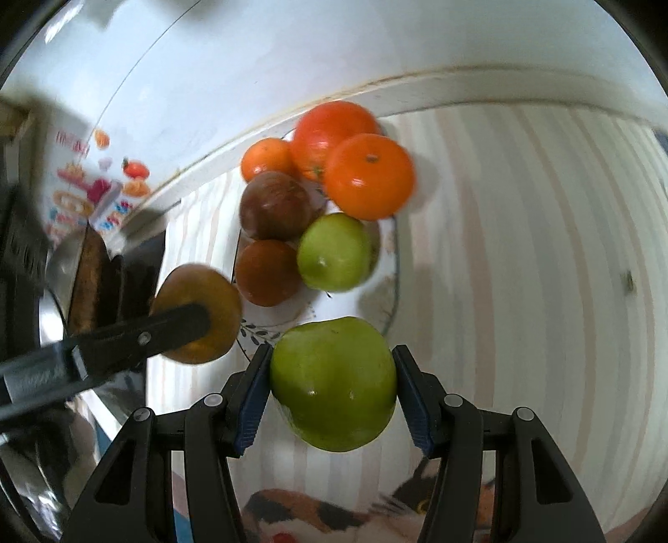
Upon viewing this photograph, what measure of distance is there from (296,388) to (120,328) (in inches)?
3.11

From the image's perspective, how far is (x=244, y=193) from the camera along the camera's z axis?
204mm

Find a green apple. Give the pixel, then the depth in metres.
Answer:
(334, 382), 0.086 metres

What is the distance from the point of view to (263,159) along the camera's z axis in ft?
0.740

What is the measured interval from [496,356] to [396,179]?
0.139 metres

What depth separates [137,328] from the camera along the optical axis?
0.087 m

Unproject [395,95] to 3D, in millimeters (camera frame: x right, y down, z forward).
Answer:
(69, -206, 220)

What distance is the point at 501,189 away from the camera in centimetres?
17.7

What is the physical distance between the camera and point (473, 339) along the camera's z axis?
162 mm

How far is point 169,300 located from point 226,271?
0.171 meters

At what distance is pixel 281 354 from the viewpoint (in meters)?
0.100

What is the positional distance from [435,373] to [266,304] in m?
0.141

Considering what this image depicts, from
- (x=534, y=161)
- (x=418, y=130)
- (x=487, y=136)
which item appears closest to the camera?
(x=534, y=161)

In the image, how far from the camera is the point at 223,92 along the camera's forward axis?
0.724 ft

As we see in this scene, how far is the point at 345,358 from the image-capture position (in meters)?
0.090

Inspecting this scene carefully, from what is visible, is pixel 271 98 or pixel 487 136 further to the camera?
pixel 271 98

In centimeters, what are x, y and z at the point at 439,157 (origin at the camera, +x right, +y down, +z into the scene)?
(10.2, -12.1, 21.0)

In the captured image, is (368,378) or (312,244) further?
(312,244)
